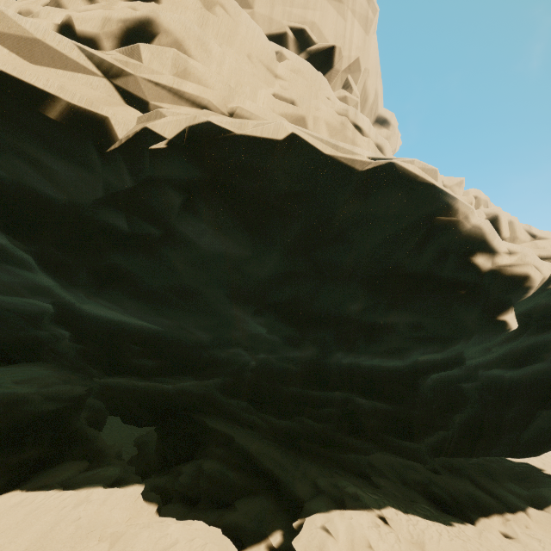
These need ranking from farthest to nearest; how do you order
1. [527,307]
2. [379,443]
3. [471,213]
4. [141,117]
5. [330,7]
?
[330,7] → [379,443] → [527,307] → [471,213] → [141,117]

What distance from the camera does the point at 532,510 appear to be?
10.2 m

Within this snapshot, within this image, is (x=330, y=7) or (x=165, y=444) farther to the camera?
(x=330, y=7)

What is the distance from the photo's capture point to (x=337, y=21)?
1742cm

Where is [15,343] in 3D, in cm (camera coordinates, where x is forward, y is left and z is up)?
(1105, 1041, -274)

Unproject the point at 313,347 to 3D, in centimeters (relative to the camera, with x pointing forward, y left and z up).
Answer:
(786, -109, -205)

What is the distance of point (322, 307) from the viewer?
6.95 meters

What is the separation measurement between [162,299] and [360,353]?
579 centimetres

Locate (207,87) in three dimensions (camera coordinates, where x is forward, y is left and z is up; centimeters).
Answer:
(563, 138, 385)

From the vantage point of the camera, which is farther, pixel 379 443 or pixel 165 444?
pixel 165 444

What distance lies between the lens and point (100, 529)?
467 cm

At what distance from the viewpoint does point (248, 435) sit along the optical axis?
38.6 ft

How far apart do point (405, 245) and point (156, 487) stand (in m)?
12.3

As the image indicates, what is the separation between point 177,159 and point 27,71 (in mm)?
2461

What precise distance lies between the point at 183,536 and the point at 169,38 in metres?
9.20

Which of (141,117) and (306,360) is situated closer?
(141,117)

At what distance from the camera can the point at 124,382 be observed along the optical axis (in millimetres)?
12250

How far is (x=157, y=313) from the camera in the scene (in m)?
7.42

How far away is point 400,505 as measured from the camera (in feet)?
29.3

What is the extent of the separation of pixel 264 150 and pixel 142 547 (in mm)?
6401

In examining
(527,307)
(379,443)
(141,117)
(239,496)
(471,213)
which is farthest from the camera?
(379,443)

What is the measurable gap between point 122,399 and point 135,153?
13081mm

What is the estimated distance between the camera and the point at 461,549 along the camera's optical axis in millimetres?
6988
